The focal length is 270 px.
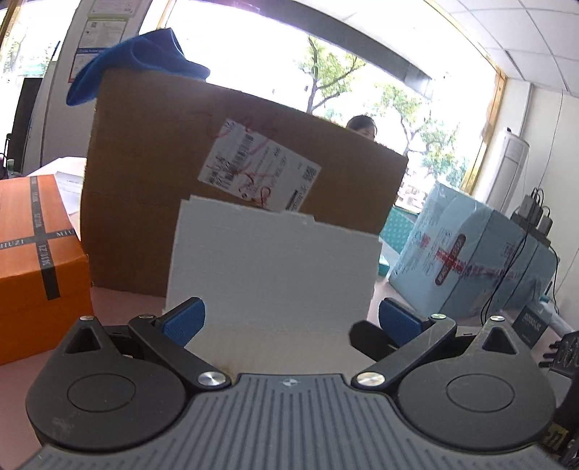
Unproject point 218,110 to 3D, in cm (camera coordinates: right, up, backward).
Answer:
(-7.6, 13.1, -25.6)

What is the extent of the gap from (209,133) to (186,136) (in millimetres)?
24

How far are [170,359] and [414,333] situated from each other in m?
0.093

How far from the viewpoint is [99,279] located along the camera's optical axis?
296 mm

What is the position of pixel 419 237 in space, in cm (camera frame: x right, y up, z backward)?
(29.1, -0.3, -56.3)

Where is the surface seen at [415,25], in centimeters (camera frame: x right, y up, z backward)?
(140.0, 236.1, -210.9)

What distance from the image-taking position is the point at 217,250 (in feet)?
0.719

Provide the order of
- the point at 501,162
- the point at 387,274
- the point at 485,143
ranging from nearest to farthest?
the point at 387,274, the point at 501,162, the point at 485,143

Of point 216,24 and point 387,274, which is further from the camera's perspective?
point 216,24

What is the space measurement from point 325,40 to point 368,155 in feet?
11.493

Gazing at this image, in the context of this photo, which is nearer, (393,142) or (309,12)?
(309,12)

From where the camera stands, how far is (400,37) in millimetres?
2524

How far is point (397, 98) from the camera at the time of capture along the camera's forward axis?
3.436 meters

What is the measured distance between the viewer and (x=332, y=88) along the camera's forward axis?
3.259m

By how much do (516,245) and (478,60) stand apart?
294.0 centimetres

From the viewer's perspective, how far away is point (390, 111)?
352.0cm

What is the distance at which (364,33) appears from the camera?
281.6 cm

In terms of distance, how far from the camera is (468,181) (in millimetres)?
2554

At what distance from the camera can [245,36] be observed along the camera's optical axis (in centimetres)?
264.4

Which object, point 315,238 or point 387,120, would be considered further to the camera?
point 387,120

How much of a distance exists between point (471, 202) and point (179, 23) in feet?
11.623

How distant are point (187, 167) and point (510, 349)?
11.82 inches

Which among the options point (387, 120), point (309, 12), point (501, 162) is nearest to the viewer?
point (501, 162)
